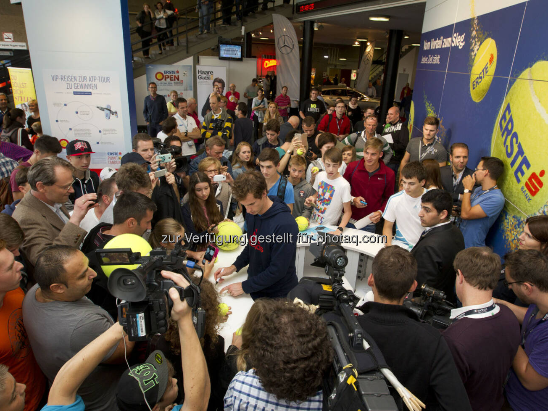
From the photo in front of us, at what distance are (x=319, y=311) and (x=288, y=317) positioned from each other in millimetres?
415

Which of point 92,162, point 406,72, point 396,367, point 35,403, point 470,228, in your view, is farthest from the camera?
point 406,72

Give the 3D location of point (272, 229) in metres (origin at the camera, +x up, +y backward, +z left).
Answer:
(-0.17, -2.42, 0.01)

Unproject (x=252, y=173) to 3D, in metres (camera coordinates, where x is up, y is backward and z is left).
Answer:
(0.22, -2.40, 0.15)

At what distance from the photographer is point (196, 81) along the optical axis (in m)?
10.5

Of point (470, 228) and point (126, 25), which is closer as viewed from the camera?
point (470, 228)

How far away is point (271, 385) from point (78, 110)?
16.9ft

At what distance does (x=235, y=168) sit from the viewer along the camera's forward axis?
14.7 ft

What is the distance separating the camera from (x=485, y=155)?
370 cm

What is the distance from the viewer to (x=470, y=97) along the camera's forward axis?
420 cm

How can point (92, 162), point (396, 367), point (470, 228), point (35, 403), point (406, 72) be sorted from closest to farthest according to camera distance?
1. point (396, 367)
2. point (35, 403)
3. point (470, 228)
4. point (92, 162)
5. point (406, 72)

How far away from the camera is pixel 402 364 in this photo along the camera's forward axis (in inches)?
58.2

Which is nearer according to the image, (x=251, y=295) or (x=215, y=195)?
(x=251, y=295)

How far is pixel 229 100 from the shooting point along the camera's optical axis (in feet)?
30.8

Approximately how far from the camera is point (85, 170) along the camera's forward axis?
3.63 metres

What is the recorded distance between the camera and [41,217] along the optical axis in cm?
259

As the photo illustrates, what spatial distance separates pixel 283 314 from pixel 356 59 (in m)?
25.5

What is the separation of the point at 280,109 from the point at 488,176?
21.5 feet

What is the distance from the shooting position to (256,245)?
2558 mm

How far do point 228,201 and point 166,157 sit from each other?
0.87 m

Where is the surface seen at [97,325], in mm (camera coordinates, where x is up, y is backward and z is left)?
(-568, -1615, 830)

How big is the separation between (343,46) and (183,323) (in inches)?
999

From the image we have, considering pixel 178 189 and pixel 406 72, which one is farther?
pixel 406 72
